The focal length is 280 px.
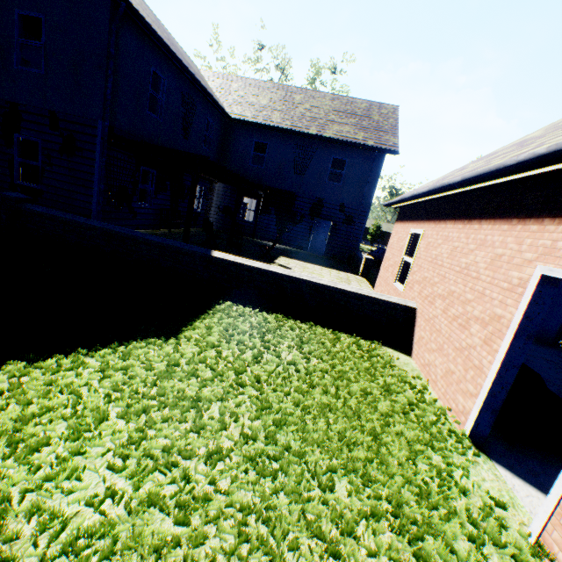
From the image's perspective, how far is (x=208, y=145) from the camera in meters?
16.2

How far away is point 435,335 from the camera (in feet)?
15.9

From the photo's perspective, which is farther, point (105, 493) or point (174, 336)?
point (174, 336)

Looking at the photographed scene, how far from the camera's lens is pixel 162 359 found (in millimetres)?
3473

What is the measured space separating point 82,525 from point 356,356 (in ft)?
13.1

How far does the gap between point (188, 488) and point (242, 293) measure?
15.2ft

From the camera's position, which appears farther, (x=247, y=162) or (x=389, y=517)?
(x=247, y=162)

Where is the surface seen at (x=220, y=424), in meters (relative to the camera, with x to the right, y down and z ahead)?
(-0.56, 1.34, 2.63)

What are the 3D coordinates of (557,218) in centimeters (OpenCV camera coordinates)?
(289, -66, 294)

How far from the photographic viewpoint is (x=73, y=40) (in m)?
8.41

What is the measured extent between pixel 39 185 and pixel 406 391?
12367 mm

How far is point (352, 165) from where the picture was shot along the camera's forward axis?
675 inches

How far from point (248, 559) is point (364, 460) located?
1.38 meters

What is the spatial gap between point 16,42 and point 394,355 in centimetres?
1396

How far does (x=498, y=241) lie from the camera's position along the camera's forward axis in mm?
3814

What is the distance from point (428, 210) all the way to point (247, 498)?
6.89 meters

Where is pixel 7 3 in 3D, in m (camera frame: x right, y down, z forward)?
(-8.26, -8.37, 8.48)

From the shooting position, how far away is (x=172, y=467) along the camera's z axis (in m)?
2.16

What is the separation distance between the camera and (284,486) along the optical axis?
2223 millimetres

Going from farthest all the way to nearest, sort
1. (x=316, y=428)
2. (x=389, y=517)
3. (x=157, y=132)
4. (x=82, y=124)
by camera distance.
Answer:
1. (x=157, y=132)
2. (x=82, y=124)
3. (x=316, y=428)
4. (x=389, y=517)

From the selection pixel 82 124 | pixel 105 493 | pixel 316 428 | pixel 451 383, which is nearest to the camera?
pixel 105 493

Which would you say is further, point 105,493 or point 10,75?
point 10,75

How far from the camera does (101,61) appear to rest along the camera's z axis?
331 inches
